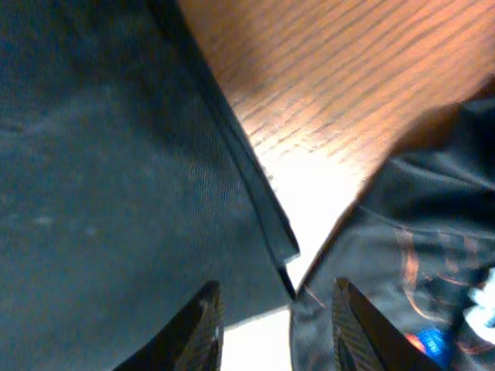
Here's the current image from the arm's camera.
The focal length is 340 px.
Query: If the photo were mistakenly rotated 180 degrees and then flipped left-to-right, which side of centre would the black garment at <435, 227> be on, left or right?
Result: right
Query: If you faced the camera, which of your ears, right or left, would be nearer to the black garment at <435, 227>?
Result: left
